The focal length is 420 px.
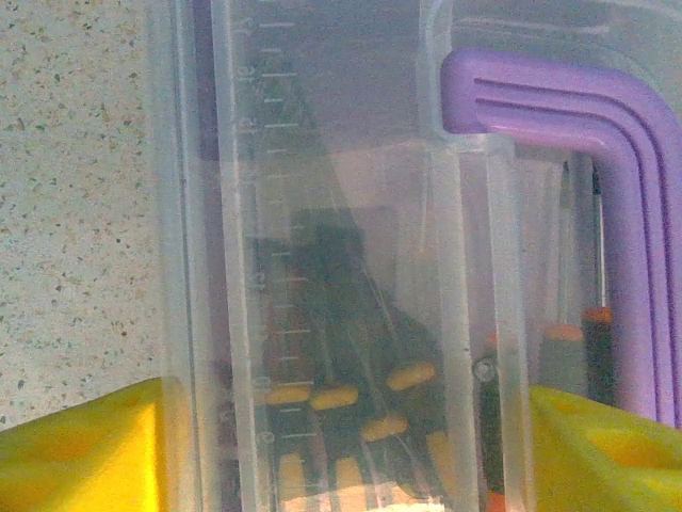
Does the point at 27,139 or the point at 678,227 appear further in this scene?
the point at 27,139

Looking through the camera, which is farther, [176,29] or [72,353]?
[72,353]

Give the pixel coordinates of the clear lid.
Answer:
[320, 160]

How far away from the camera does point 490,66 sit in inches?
3.66

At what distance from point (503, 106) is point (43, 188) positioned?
0.690 feet

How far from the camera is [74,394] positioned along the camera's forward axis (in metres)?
0.20

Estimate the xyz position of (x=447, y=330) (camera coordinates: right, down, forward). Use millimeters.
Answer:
(24, 17, 95)

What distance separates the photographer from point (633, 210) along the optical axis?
95 millimetres

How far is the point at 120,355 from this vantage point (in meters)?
0.20

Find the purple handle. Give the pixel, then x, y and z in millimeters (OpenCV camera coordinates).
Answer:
(629,160), at (67, -22, 95)

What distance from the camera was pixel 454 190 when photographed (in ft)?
0.31

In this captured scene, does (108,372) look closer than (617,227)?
No

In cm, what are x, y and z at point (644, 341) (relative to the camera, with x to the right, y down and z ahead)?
(7.1, 2.0, 9.6)

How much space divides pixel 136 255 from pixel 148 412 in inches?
5.54

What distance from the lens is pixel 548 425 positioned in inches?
3.13

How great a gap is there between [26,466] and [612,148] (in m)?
0.13

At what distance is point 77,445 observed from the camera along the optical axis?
6.7 centimetres

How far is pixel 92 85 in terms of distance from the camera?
0.660 ft

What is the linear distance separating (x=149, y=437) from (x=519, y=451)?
7.9 cm
